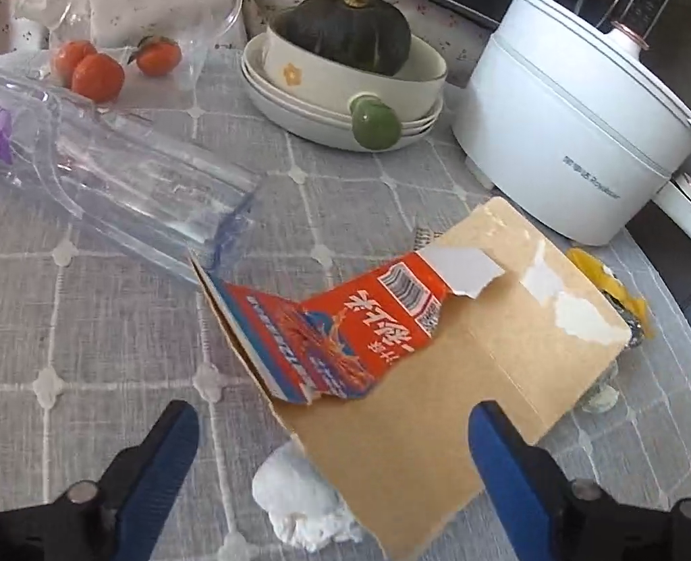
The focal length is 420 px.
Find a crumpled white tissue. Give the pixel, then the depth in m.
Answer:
(303, 502), 0.129 m

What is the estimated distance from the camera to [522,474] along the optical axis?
7.4 centimetres

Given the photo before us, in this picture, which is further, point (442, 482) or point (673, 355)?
point (673, 355)

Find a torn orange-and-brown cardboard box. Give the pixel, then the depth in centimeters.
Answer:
(418,340), 19.5 centimeters

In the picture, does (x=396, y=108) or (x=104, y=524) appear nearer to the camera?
(x=104, y=524)

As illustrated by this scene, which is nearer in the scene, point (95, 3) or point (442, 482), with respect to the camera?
point (442, 482)

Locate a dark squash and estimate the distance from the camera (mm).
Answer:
(350, 57), 264 mm

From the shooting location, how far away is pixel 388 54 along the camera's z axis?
275mm

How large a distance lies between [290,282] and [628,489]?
0.840ft

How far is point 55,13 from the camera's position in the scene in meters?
0.19

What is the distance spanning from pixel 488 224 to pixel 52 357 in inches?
8.82

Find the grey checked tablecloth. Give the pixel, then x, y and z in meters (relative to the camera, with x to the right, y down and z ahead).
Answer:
(13, 307), at (-0.149, 0.010, 0.142)

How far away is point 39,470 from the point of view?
110 millimetres

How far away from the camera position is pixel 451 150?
1.239 ft

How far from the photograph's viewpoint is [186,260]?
173 millimetres

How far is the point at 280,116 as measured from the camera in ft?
0.94

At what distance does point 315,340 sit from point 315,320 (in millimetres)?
16

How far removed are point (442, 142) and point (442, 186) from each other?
7.7 cm

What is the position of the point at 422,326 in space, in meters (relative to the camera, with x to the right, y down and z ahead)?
(0.037, 0.022, 0.197)

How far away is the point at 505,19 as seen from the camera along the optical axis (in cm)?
29.9

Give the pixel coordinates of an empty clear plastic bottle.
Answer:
(100, 165)

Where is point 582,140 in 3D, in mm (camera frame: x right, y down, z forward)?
(185, -111, 272)
